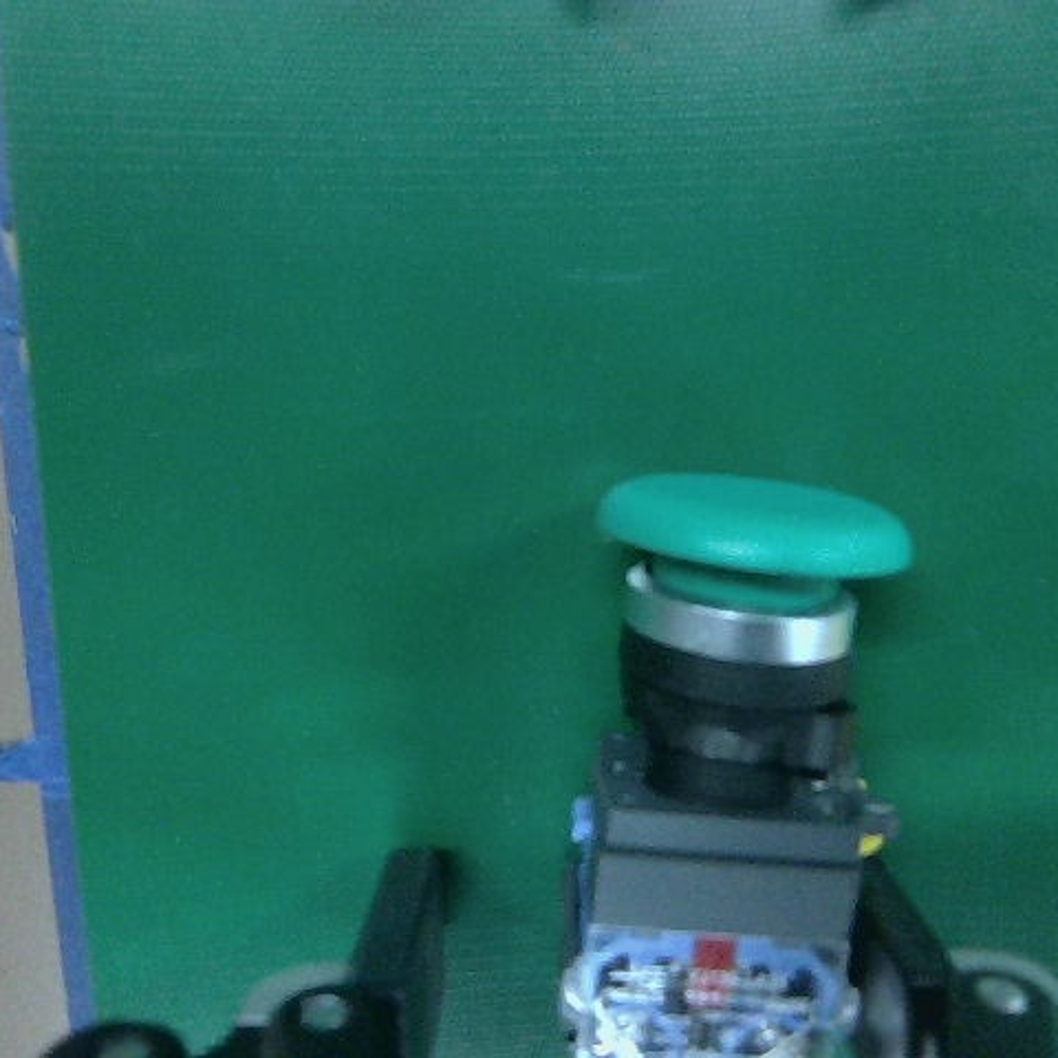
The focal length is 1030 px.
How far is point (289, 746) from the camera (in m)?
0.143
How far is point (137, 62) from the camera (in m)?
0.130
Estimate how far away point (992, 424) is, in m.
0.140
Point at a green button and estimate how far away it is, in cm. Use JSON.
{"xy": [735, 541], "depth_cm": 12.4}
